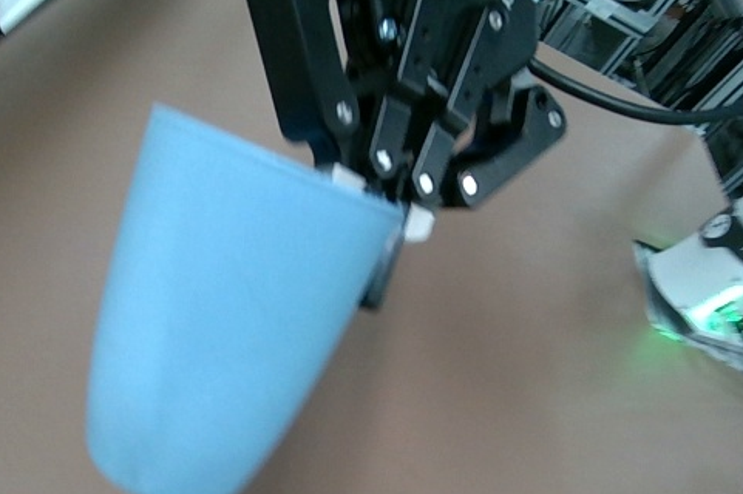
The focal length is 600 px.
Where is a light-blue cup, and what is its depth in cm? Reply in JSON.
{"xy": [246, 255], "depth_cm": 17.4}
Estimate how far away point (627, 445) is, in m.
0.673
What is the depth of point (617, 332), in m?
0.794
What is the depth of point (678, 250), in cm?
85.9
